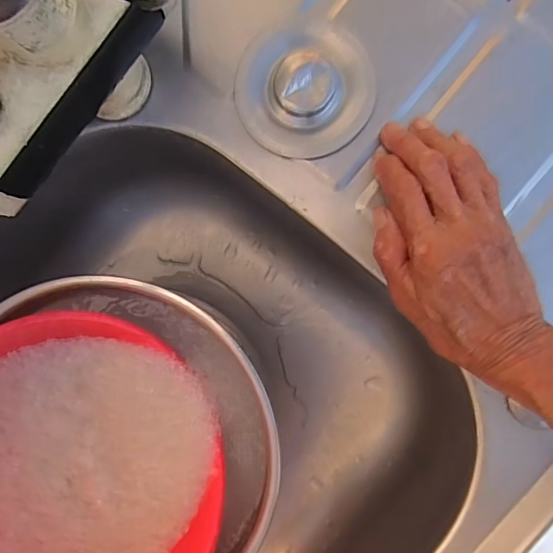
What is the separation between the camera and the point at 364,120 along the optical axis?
296 millimetres

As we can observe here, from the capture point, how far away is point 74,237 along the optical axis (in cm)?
42.1

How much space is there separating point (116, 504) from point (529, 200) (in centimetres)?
32.4

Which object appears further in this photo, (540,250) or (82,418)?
(82,418)

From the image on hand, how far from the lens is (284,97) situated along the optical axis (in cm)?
29.0

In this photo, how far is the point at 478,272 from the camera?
9.81 inches

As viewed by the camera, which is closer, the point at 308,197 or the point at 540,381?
the point at 540,381

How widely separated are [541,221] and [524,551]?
19.2cm

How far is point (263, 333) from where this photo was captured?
1.441ft

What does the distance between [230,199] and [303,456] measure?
0.237 metres

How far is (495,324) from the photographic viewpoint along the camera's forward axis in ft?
0.829

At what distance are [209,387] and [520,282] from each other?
0.684ft

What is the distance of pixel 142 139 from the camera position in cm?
37.5

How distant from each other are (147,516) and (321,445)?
16.7 centimetres

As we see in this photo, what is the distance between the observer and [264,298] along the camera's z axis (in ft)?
1.438

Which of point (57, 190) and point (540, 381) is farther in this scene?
point (57, 190)

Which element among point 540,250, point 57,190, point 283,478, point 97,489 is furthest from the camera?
point 283,478

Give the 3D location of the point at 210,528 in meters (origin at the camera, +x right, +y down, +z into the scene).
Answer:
(-0.042, 0.161, 0.311)

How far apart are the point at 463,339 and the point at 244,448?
170mm

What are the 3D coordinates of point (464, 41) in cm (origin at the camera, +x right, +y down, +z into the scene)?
(11.2, -14.0, 28.9)

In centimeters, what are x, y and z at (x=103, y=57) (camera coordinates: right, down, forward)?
(-8.7, -11.0, 24.2)

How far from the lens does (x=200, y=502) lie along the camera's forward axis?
32.5 cm

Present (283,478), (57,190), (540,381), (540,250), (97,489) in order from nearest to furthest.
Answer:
(540,381) → (540,250) → (97,489) → (57,190) → (283,478)
